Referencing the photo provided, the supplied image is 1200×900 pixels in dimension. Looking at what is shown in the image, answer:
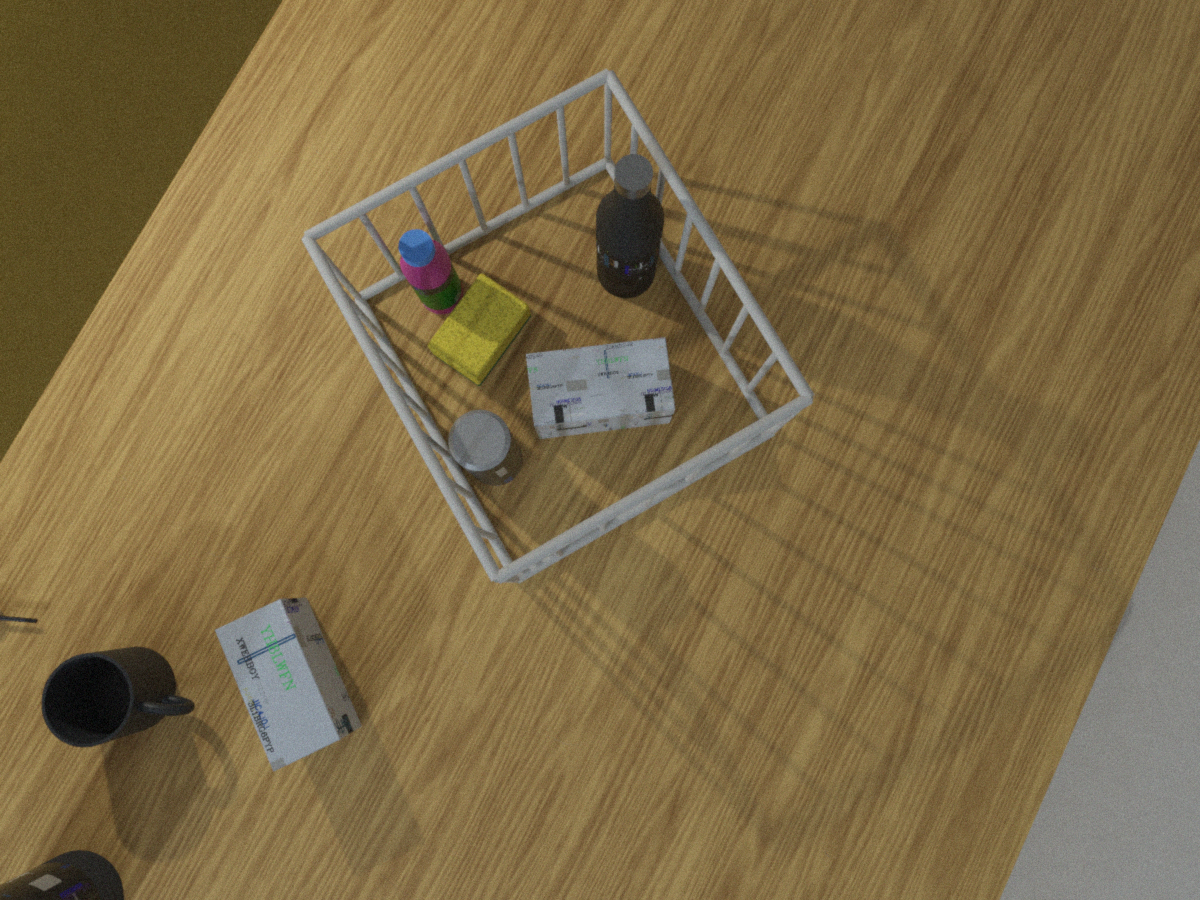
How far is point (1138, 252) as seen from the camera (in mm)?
960

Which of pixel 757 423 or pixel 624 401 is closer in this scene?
pixel 757 423

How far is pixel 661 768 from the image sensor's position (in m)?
0.891

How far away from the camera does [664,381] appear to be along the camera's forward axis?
0.862 meters

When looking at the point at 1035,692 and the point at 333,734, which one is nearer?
the point at 333,734

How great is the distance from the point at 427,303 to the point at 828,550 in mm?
460

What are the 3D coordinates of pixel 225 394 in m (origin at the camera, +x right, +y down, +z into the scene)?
(-0.375, -0.056, 0.942)

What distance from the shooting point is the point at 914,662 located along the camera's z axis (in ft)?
2.966

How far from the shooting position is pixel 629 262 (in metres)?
0.848

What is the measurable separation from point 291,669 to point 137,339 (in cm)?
38.1

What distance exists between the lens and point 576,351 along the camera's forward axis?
2.843ft

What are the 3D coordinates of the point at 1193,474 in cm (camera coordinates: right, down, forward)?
(57.6, 2.4, 91.3)

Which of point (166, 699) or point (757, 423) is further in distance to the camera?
point (166, 699)

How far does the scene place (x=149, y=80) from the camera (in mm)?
1385

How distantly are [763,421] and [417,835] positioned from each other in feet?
1.659

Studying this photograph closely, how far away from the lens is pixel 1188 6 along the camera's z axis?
998 mm

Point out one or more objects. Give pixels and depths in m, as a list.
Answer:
- can (485,447): 0.798 m
- box (288,680): 0.829 m

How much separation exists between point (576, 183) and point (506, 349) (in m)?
0.187
